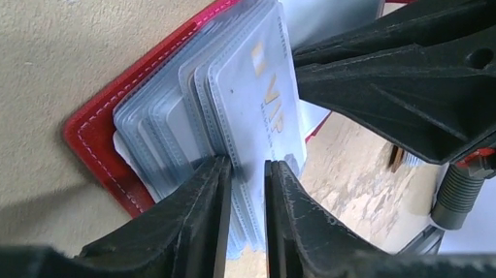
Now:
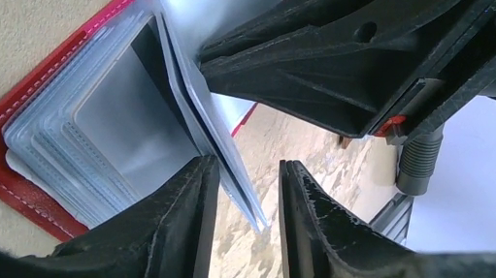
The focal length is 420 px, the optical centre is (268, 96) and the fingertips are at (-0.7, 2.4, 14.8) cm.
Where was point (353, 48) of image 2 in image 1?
[463, 73]
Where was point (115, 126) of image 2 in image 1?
[215, 122]
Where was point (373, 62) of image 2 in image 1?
[470, 90]
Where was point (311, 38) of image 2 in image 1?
[415, 56]
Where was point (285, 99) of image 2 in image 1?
[369, 114]
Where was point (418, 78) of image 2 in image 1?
out of view
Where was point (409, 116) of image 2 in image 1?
out of view
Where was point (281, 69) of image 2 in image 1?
[374, 84]
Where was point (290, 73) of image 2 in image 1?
[383, 89]
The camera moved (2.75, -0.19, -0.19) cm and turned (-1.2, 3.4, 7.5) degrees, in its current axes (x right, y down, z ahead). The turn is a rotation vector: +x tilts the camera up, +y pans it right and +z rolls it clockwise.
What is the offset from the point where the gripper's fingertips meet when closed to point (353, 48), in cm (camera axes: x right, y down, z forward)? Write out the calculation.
In image 1: (463, 73)
Lens distortion: small
With the camera's turn undone = (463, 73) rotated by (1.2, -3.4, -7.5) degrees = (429, 42)
Parallax in x = 429 - 353 = 76 px
Pixels from centre = 429 - 268 = 161 px
Depth = (focal length * move right - pixels from centre * move ahead) / parallax = (420 * 2.75 - 161 * (-0.19)) / 76 = (1155 - (-30.59)) / 76 = 1185.59 / 76 = 15.6 cm
Right of the camera = (x - centre x) * depth / focal length = (353 - 268) * 15.6 / 420 = 3.2 cm
Down from the camera = (y - centre y) * depth / focal length = (48 - 96) * 15.6 / 420 = -1.8 cm
From the fingertips = (right, down, depth) - fingertips = (3.2, -1.8, 15.6) - (-0.7, 2.4, 14.8) = (3.9, -4.2, 0.8) cm
Between the fingers? no
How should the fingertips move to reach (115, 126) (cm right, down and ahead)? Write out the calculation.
In image 1: (215, 122)
Lens distortion: small
With the camera's turn undone = (215, 122) rotated by (1.2, -3.4, -7.5) degrees = (193, 122)
Parallax in x = 193 - 115 = 78 px
Pixels from centre = 193 - 268 = -75 px
Depth = (focal length * move right - pixels from centre * move ahead) / parallax = (420 * 2.75 - (-75) * (-0.19)) / 78 = (1155 - 14.25) / 78 = 1140.75 / 78 = 14.6 cm
Right of the camera = (x - centre x) * depth / focal length = (115 - 268) * 14.6 / 420 = -5.3 cm
Down from the camera = (y - centre y) * depth / focal length = (126 - 96) * 14.6 / 420 = 1.0 cm
From the fingertips = (right, down, depth) - fingertips = (-5.3, 1.0, 14.6) - (-0.7, 2.4, 14.8) = (-4.6, -1.4, -0.2) cm
Between the fingers? maybe
